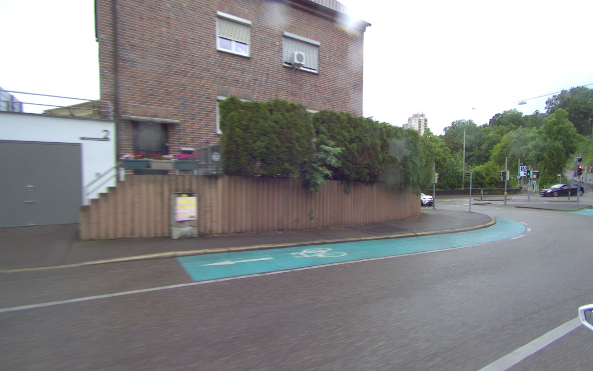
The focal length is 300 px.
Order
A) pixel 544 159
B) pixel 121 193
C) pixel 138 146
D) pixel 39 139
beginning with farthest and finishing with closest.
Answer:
pixel 544 159, pixel 138 146, pixel 39 139, pixel 121 193

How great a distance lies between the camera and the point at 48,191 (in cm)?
816

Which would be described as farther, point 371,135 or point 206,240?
point 371,135

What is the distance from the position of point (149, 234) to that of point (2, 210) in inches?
150

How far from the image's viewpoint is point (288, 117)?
892 cm

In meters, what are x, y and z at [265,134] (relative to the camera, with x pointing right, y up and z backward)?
(-0.95, 1.44, -8.62)

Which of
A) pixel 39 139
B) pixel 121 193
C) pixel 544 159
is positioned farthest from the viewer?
pixel 544 159

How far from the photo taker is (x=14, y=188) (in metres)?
7.84

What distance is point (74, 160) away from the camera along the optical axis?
27.6 ft

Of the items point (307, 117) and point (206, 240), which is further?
point (307, 117)

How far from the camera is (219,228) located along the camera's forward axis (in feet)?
28.4

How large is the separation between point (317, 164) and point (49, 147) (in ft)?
24.4

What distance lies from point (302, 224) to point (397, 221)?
513 cm

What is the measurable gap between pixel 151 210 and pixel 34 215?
333cm

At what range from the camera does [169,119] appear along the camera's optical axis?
9.73m

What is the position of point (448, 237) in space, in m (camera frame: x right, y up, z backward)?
(4.92, -1.56, -9.97)

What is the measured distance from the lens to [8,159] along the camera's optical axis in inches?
305

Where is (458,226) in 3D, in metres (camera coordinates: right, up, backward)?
(6.49, -1.50, -12.37)

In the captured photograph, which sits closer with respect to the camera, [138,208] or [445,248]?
[138,208]

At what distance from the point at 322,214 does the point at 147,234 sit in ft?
17.9

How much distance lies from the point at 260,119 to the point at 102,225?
464cm

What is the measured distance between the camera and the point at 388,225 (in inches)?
458

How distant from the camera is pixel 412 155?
42.9 ft
